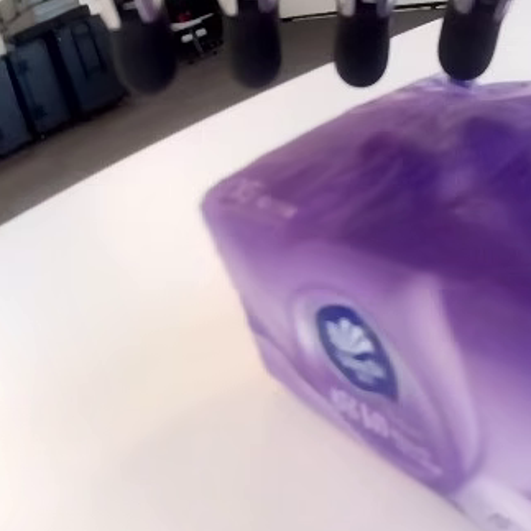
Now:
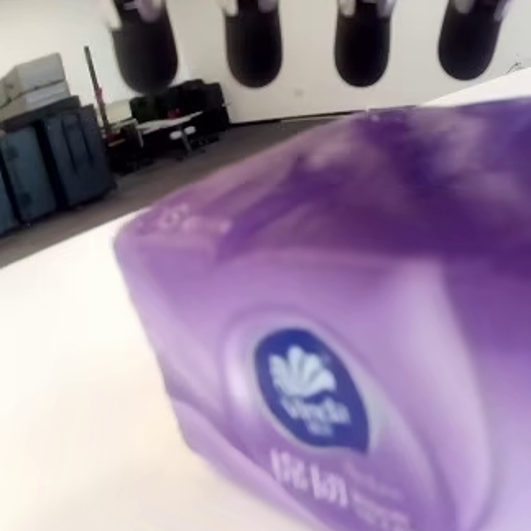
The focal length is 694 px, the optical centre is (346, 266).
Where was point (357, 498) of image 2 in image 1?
[394, 433]
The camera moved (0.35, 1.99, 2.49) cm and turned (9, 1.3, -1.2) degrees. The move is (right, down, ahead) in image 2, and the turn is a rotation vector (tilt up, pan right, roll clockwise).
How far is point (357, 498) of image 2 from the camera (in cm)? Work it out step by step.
Match in image 1: (394, 433)
Lens distortion: too large to triangulate
Depth by eye ≈ 13.1 cm
